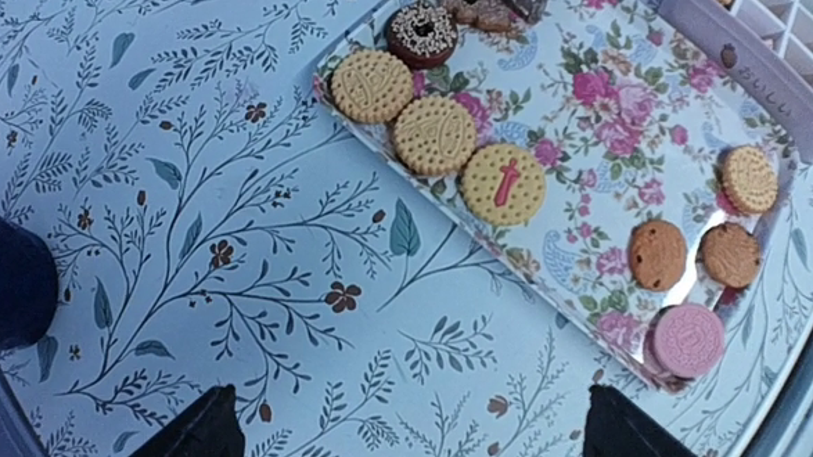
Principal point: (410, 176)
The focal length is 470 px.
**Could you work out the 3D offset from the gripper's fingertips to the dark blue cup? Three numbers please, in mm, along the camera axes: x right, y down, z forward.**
(-228, -3, 108)

